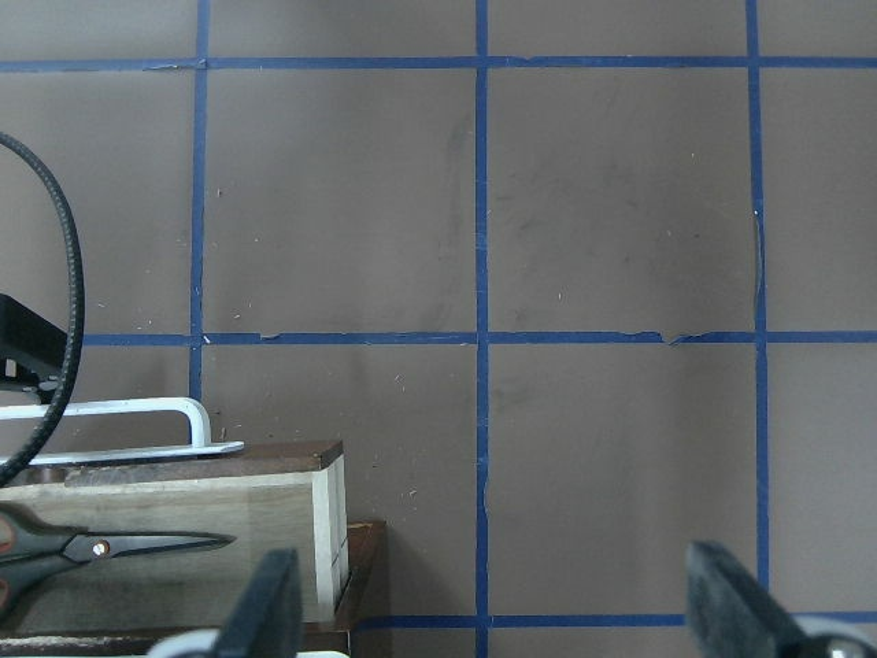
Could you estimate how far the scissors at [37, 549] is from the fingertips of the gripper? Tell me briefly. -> About 300 millimetres straight-line.
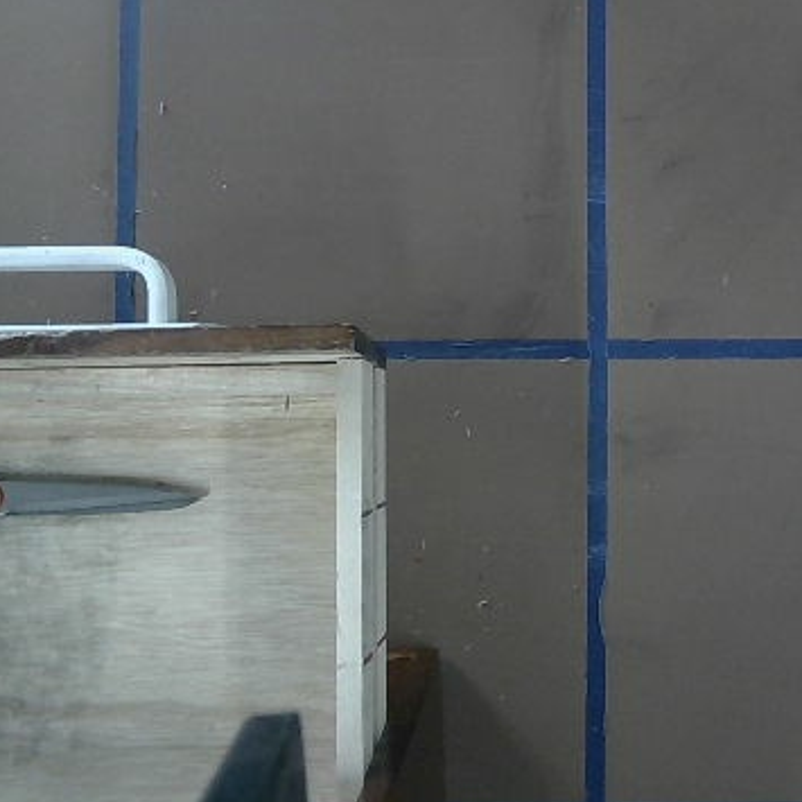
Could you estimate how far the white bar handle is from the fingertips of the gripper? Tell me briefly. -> About 327 millimetres straight-line.
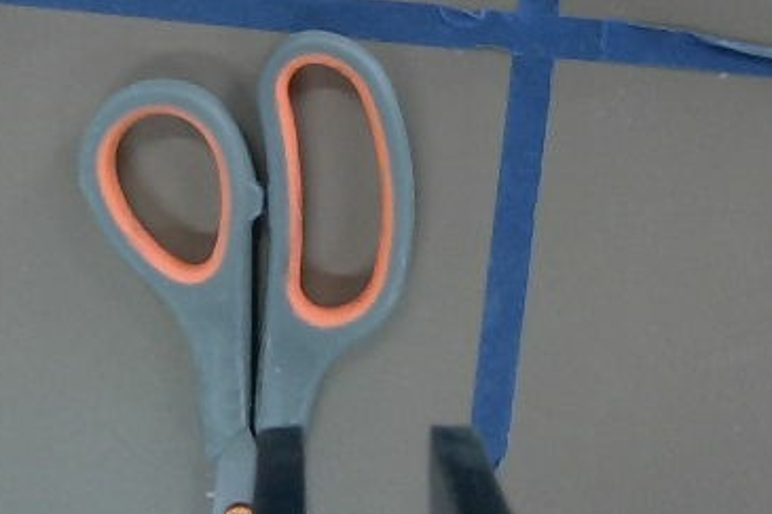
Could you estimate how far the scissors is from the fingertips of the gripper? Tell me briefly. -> About 80 millimetres straight-line.
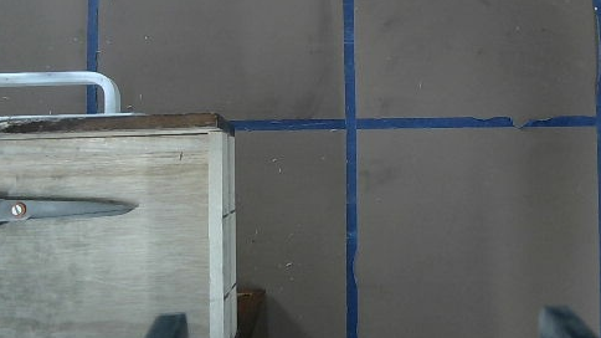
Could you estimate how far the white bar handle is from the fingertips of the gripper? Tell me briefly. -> About 316 millimetres straight-line.
